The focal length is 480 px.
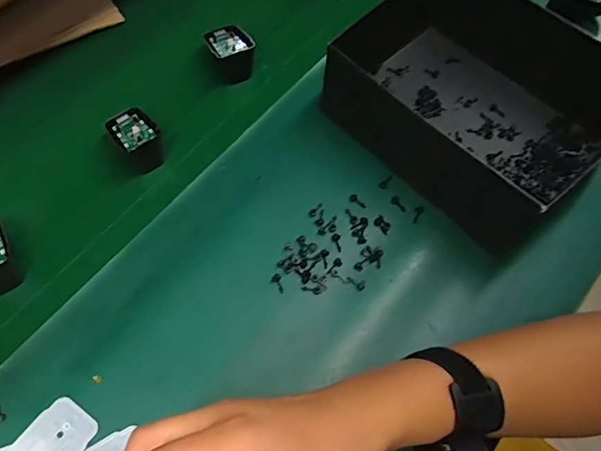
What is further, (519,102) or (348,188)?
(519,102)

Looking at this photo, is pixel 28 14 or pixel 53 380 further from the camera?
pixel 28 14

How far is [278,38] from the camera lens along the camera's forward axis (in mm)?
693

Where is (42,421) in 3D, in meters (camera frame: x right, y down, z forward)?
(-0.203, 0.153, 0.354)

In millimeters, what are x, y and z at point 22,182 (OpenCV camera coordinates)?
(-284, -43, 471)

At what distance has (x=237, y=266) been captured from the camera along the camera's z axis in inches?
16.74

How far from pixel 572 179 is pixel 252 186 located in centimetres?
31.0

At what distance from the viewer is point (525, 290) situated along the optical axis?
16.67 inches

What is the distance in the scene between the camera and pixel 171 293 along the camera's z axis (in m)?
0.411

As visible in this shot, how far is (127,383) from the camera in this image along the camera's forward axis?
1.234 feet

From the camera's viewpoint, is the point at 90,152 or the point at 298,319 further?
the point at 90,152

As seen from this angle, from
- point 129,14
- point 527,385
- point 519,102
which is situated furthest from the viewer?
point 129,14

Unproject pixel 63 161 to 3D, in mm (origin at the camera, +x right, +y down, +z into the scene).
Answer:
(-247, -66, 485)

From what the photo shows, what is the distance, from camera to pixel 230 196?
44.8 centimetres

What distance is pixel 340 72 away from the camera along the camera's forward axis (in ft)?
1.457

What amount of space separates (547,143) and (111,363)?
0.462 meters

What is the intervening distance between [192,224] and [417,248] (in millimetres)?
207

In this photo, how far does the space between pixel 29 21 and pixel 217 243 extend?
0.395 m

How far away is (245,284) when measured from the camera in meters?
0.419

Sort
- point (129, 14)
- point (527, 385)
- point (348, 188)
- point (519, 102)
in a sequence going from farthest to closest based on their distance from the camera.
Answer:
point (129, 14), point (519, 102), point (348, 188), point (527, 385)

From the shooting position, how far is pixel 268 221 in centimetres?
44.6

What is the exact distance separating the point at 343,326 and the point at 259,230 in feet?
0.383

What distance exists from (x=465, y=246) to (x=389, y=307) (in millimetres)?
95
